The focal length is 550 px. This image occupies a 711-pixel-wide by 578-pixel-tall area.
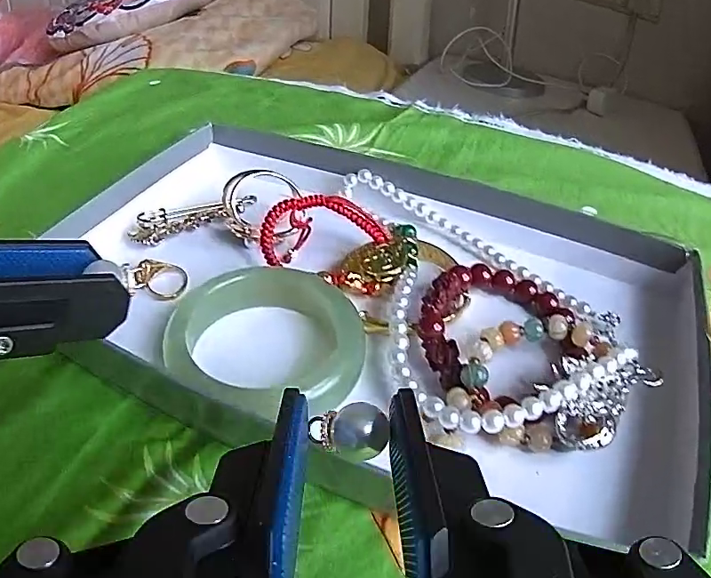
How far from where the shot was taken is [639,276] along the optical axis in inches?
10.03

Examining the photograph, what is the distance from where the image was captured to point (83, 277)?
128mm

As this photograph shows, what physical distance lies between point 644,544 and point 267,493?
61mm

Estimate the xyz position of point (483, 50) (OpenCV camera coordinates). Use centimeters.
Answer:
(24.0, -44.0, 92.9)

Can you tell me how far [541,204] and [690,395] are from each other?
0.12 meters

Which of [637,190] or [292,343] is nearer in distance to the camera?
[292,343]

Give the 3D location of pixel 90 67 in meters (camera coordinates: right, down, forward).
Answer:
(-0.454, -0.378, 0.806)

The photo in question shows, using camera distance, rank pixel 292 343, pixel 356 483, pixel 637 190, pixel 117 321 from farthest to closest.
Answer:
pixel 637 190, pixel 292 343, pixel 356 483, pixel 117 321

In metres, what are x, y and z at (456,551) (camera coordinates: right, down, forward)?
(0.016, 0.040, 0.076)

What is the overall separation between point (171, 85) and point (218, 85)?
0.05 m

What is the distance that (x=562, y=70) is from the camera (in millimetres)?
938

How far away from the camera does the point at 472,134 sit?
1.223 ft

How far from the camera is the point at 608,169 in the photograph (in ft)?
1.16

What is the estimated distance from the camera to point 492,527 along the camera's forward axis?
0.07m

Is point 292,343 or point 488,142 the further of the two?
point 488,142

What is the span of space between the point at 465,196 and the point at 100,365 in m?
0.19

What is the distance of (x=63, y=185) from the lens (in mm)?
323

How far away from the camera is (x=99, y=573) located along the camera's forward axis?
6.8 cm

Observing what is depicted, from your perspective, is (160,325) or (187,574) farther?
(160,325)

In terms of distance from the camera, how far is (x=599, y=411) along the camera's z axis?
182mm

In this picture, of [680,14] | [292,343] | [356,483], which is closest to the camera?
[356,483]

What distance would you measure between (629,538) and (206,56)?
866mm

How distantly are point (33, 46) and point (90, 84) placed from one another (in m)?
0.37
